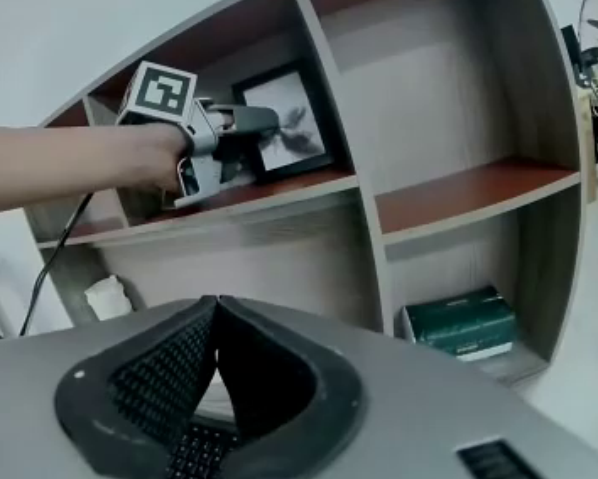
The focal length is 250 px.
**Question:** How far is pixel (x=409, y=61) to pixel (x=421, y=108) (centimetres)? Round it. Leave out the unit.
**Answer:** 7

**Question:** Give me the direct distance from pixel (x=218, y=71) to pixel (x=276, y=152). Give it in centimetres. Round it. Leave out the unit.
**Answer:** 16

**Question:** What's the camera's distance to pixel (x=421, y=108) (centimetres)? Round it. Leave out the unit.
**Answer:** 33

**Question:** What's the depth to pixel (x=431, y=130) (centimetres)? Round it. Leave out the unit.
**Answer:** 34

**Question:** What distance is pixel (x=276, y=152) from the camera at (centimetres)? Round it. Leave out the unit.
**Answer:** 33

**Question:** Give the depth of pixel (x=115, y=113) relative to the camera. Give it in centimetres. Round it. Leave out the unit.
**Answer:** 28

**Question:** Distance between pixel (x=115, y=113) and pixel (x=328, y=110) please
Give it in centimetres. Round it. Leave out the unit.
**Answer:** 31

